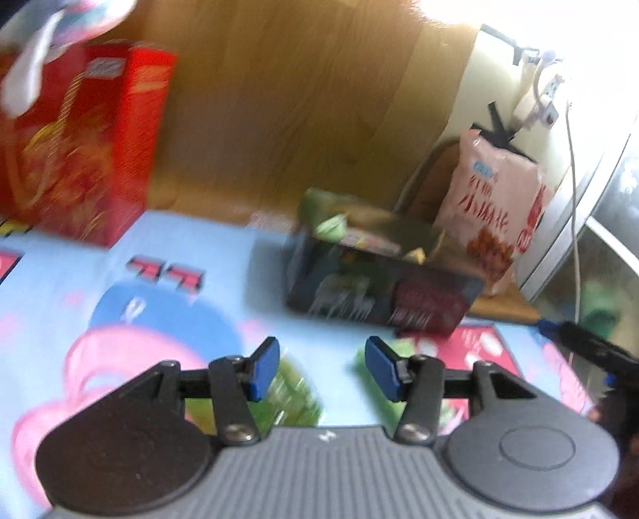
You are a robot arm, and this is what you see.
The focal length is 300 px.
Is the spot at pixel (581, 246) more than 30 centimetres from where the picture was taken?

yes

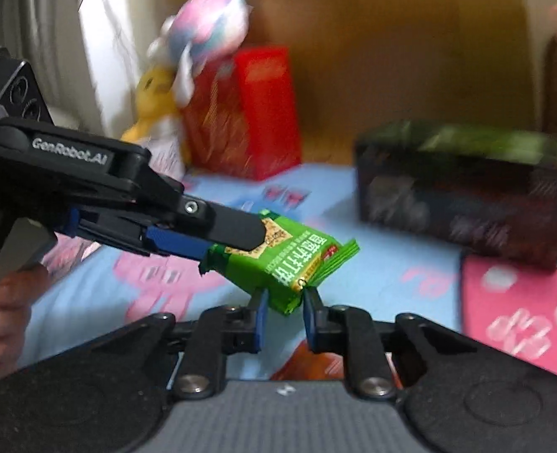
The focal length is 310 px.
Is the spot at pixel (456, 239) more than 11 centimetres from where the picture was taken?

yes

